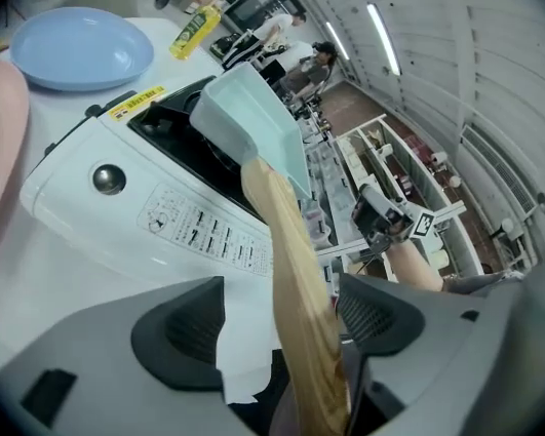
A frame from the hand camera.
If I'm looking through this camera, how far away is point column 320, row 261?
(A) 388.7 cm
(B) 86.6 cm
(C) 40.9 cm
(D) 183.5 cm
D
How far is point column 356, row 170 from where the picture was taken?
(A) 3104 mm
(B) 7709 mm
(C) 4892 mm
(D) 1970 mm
D
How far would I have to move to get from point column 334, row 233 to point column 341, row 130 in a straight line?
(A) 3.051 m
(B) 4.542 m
A
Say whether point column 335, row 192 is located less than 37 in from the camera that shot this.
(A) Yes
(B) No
B
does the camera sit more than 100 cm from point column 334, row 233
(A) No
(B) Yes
B
